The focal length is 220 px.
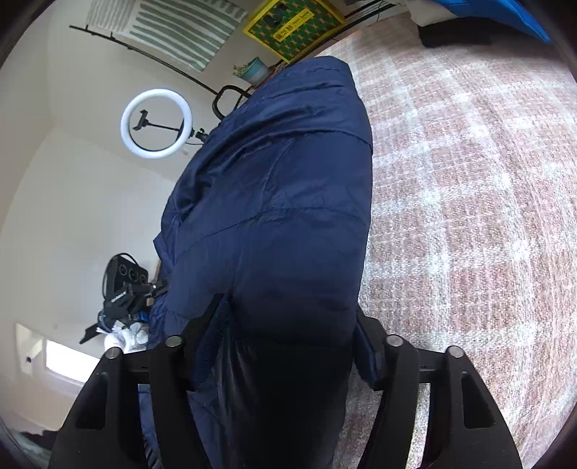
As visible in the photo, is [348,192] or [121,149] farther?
[121,149]

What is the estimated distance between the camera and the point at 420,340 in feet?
0.316

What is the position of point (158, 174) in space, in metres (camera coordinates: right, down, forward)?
(-1.450, -0.729, 2.188)

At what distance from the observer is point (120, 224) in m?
1.876

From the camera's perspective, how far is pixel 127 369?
57 millimetres

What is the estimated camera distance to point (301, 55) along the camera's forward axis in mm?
614

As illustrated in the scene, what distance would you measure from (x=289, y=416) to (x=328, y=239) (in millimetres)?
87

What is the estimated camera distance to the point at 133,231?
1979 mm

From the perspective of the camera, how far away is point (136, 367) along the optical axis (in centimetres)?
6.0

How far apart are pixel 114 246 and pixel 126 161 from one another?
94.1 cm

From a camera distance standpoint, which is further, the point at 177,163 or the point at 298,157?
the point at 177,163

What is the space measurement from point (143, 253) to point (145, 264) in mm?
121

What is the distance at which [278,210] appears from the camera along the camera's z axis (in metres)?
0.125

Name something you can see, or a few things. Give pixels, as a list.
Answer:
- yellow-green box [292, 25]
- rug [468, 216]
- ring light [156, 124]

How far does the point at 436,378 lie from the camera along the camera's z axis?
5.4cm

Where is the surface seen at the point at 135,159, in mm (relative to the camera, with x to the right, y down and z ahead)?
(-1623, -858, 1923)

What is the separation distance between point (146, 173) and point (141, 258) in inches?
37.11
